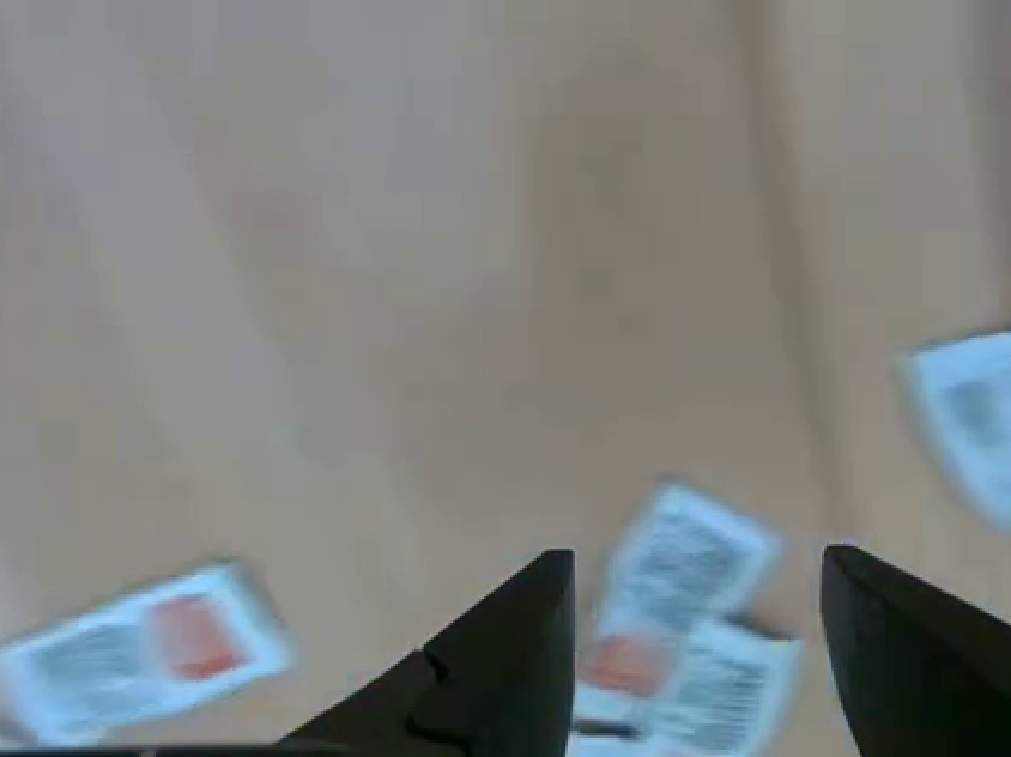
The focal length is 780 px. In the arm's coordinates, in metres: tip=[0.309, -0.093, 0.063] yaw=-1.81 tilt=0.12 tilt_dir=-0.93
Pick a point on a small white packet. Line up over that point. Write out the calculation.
Small white packet: at (724, 703)
Going straight down, the gripper lands at: (645, 450)
Offset right in the image ≈ 0.020 m
Offset up in the image ≈ -0.063 m
Image right, in the arm's axes = (cos(yaw), sin(yaw)) = (cos(-1.81), sin(-1.81)) = (-0.237, -0.972)
Image up, in the arm's axes = (-sin(yaw), cos(yaw)) = (0.972, -0.237)
Move = offset right · image right + offset up · image up = 0.020 · (-0.237, -0.972) + (-0.063) · (0.972, -0.237) = (-0.066, -0.005) m
Goal = tip + move = (0.309, -0.093) + (-0.066, -0.005) = (0.243, -0.098) m
Length of the move = √((-0.066)² + (-0.005)²) = 0.066 m
Lined up to begin with (within 0.02 m)? 0.066 ≥ 0.02, so no
